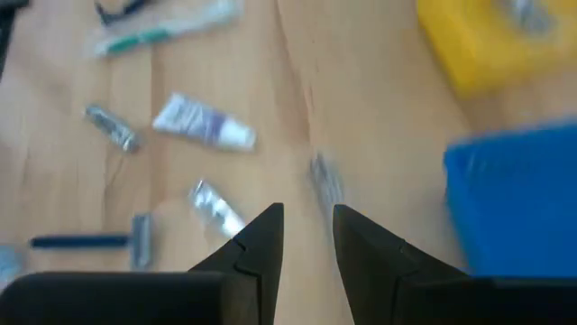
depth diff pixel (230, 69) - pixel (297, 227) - 6.4 cm
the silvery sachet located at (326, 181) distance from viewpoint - 21.6 cm
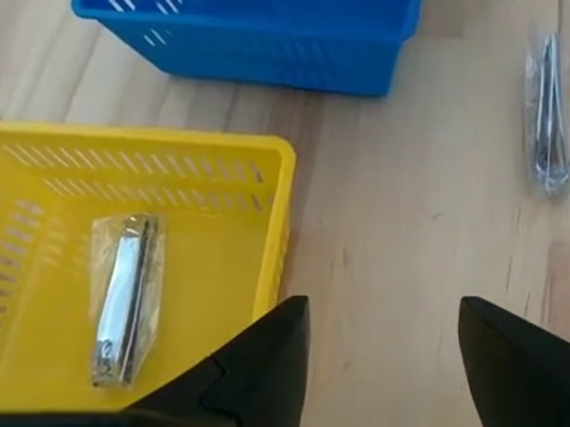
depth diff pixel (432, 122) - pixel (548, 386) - 16.7 cm
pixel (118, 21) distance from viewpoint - 22.3 cm
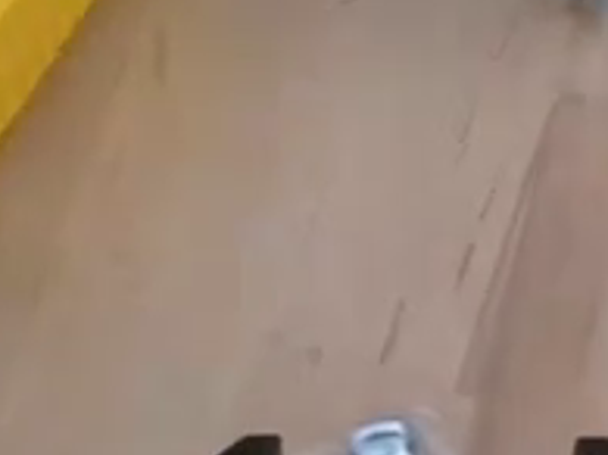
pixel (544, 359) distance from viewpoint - 20.8 cm
